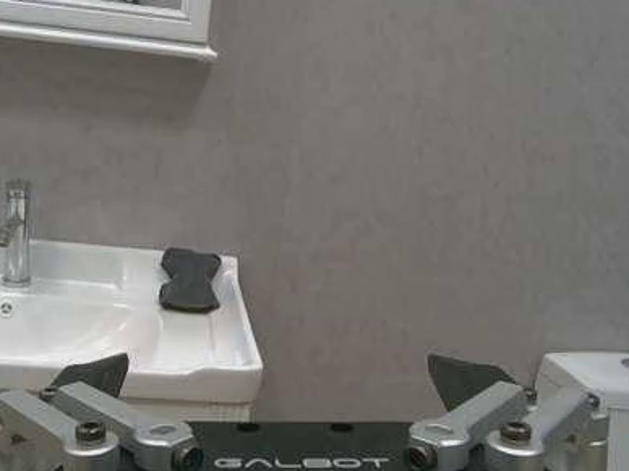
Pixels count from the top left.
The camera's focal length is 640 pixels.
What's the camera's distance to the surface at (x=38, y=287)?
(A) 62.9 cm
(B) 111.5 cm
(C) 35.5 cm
(B)
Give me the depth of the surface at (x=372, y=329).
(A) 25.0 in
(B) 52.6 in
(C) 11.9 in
(B)
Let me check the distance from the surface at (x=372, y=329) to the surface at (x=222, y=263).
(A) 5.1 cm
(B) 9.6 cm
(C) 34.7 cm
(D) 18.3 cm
(C)
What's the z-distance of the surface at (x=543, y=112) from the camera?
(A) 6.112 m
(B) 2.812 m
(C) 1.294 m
(C)
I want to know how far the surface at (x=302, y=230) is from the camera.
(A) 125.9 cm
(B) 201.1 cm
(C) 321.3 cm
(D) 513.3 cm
(A)
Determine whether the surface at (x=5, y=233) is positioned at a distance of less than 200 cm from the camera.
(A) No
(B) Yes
(B)
